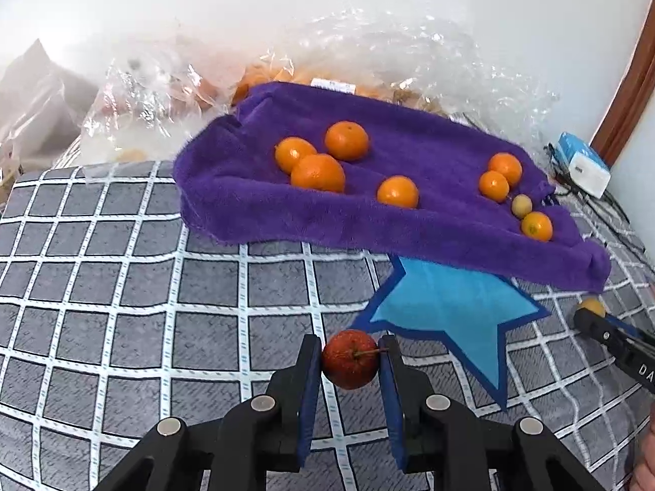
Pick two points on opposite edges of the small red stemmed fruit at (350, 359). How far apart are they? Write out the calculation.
Actual size: about 2.2 cm
Opposite edges: (350, 329), (350, 390)
Size in the image = 390 - 329 = 61 px
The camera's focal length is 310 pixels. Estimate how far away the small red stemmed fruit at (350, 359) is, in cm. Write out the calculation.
Depth = focal length * actual size / size in the image = 310 * 2.2 / 61 = 11.2 cm
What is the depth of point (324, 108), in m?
0.317
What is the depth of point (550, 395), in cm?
16.8
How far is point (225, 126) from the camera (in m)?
0.205
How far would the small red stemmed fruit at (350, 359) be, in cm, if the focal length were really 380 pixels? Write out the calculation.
Depth = focal length * actual size / size in the image = 380 * 2.2 / 61 = 13.7 cm
